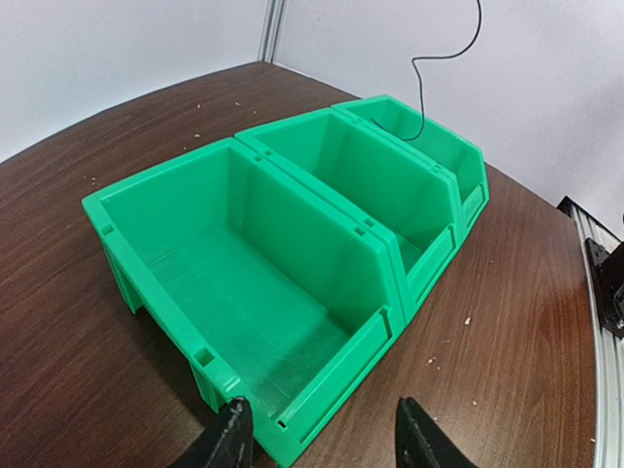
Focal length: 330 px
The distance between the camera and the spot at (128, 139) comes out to 33.5 centimeters.
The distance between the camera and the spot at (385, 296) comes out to 19.4 centimeters.
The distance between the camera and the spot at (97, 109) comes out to 38.2 centimeters.
